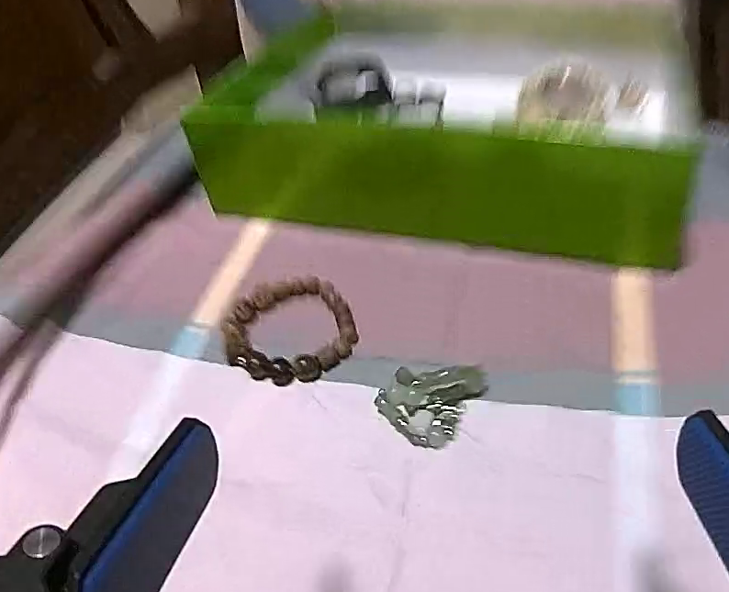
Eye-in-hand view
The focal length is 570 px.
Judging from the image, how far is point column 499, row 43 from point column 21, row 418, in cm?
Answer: I'd say 40.9 cm.
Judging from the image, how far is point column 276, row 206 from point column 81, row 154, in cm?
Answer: I'd say 13.0 cm.
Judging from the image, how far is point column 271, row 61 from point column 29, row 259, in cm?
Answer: I'd say 21.2 cm.
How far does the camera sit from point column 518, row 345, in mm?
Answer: The camera is 238 mm from point column 518, row 345.
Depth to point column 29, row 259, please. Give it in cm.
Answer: It's about 28.6 cm away.
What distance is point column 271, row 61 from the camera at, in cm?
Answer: Roughly 37.4 cm from the viewpoint.
